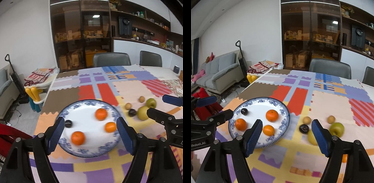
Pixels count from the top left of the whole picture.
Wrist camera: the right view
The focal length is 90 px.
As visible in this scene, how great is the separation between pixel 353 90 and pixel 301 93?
344 mm

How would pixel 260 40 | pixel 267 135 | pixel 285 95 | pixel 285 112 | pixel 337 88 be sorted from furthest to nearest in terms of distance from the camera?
pixel 260 40, pixel 337 88, pixel 285 95, pixel 285 112, pixel 267 135

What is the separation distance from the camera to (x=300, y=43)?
117.9cm

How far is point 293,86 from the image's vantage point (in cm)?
45.4

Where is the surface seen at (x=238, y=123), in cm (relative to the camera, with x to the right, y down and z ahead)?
(-13.4, 9.5, 22.4)

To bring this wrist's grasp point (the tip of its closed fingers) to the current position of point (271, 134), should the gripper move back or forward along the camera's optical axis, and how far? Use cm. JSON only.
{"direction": "forward", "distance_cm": 8.4}

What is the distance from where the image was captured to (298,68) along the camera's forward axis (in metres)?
1.34

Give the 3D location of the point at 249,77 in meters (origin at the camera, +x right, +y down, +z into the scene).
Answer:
(-0.515, -0.219, 1.271)

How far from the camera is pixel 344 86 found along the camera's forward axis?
439 mm

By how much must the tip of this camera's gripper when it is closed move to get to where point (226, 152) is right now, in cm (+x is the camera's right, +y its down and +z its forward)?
(-6.6, 1.4, -7.0)

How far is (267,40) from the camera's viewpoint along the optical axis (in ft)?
4.85

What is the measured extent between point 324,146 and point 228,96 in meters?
2.06

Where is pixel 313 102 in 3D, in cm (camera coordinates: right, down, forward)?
(12.5, 4.3, 33.9)

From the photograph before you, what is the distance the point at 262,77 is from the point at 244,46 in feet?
5.46

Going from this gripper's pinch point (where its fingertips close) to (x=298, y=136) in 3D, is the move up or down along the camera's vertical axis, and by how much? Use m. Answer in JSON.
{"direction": "down", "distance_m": 0.083}

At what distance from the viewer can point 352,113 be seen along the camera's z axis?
0.854 feet

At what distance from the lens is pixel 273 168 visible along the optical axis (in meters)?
0.14

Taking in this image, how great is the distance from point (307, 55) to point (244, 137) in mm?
1382

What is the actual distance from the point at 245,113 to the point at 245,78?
6.224ft

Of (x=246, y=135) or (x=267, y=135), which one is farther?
(x=267, y=135)

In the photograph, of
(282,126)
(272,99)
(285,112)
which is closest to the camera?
(282,126)

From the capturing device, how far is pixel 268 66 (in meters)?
1.46

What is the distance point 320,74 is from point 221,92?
75.00 inches

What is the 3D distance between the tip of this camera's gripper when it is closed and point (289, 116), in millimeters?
145

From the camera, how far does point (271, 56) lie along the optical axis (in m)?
1.65

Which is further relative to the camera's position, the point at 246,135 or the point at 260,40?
the point at 260,40

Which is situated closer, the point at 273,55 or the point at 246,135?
the point at 246,135
